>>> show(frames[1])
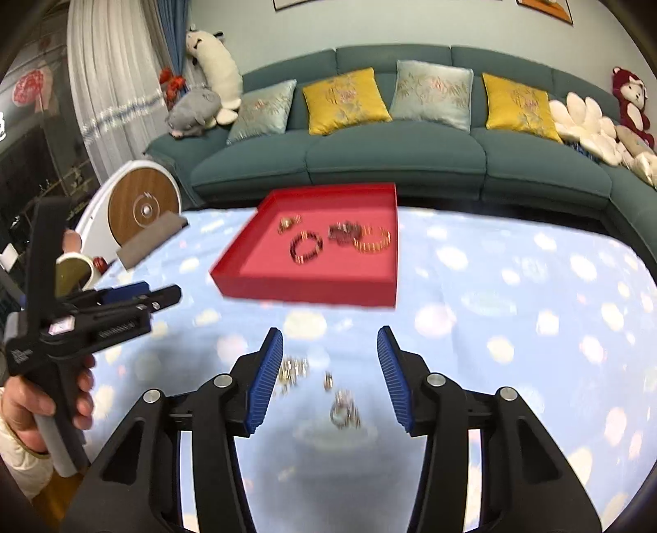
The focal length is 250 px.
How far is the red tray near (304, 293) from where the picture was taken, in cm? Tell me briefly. Roughly 29 cm from the viewpoint.
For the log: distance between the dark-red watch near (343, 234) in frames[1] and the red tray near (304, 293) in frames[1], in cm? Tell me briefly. About 14 cm.
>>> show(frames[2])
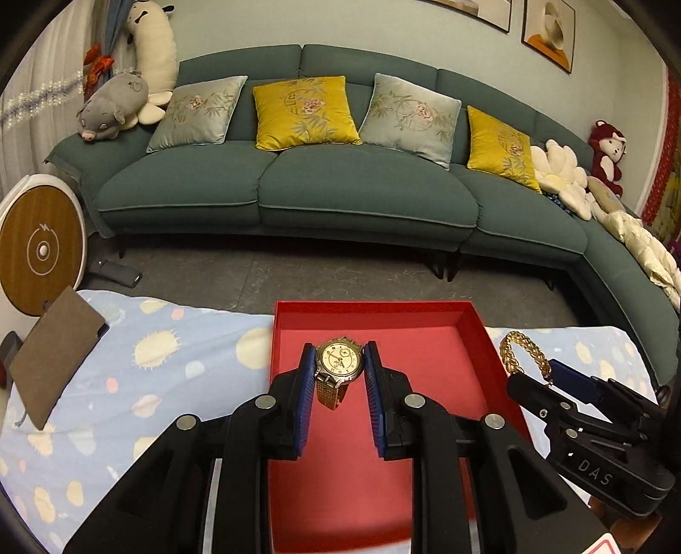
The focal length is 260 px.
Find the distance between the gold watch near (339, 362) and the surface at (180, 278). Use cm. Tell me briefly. About 97 cm, straight-line.
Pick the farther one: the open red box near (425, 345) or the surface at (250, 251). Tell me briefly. The surface at (250, 251), I'd say.
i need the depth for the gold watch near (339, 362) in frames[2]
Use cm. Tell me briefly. 11 cm from the camera.
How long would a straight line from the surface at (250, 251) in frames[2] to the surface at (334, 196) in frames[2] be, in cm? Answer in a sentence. That's roughly 48 cm.
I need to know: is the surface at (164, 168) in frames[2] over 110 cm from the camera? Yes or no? No.
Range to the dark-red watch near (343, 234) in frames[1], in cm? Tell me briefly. 39 cm.
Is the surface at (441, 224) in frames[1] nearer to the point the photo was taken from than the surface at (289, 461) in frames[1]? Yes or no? No.
